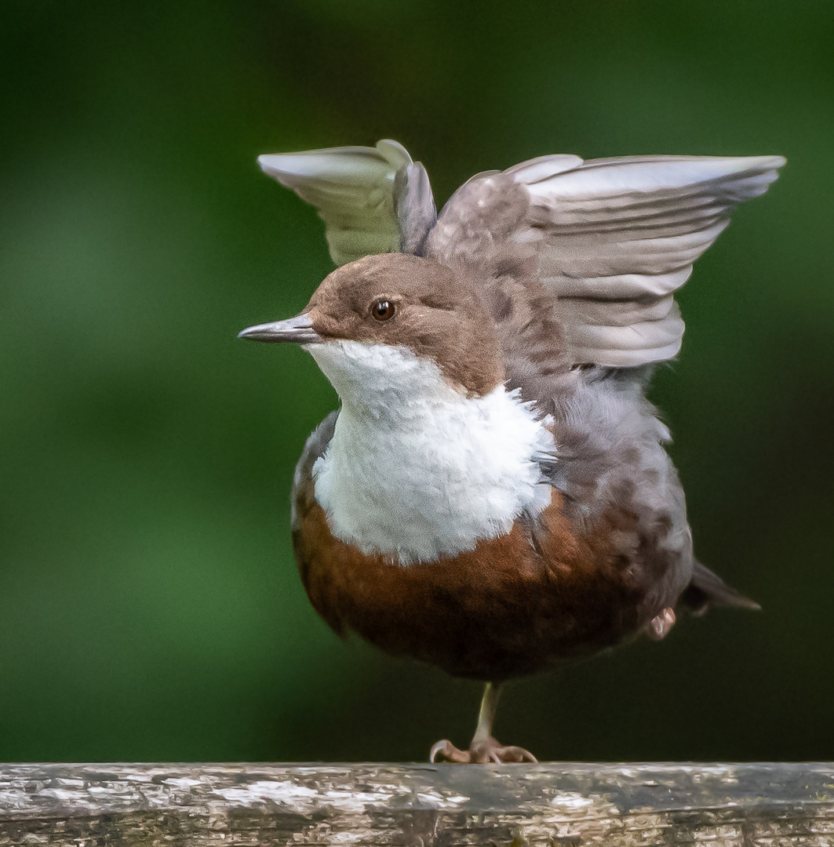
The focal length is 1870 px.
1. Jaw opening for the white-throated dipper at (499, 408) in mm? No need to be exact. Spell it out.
eighty-three millimetres
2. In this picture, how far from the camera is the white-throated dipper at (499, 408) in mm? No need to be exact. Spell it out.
three hundred forty-six millimetres
